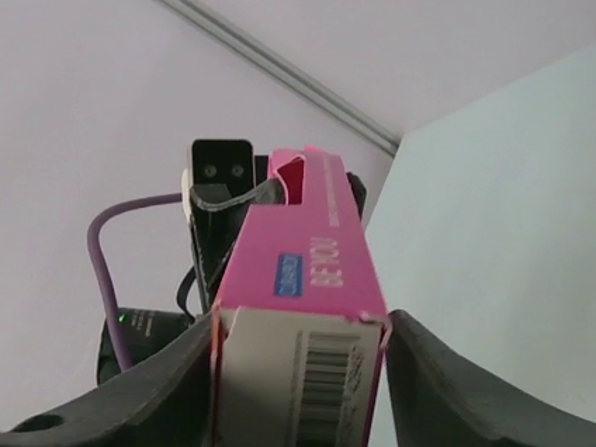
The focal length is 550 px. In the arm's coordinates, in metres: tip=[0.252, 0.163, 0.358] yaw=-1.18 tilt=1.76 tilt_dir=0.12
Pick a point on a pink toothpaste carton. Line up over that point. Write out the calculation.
Pink toothpaste carton: pixel (301, 328)
Going straight down, the gripper lands: right of the image
Error right in the image ≈ 0.018 m (as if seen from straight overhead; perspective puts the point's pixel left of the landing spot)
Error up in the image ≈ -0.031 m
Image right, in the arm's axes = (cos(yaw), sin(yaw)) = (cos(-1.18), sin(-1.18)) = (0.381, -0.925)
Image up, in the arm's axes = (-sin(yaw), cos(yaw)) = (0.925, 0.381)
Move = error right × image right + error up × image up = 0.018 × (0.381, -0.925) + (-0.031) × (0.925, 0.381) = (-0.022, -0.028) m
New position = tip + move = (0.252, 0.163) + (-0.022, -0.028) = (0.230, 0.135) m
Length of the move = √((-0.022)² + (-0.028)²) = 0.036 m
Lined up before moving (within 0.02 m)? 0.036 ≥ 0.02, so no
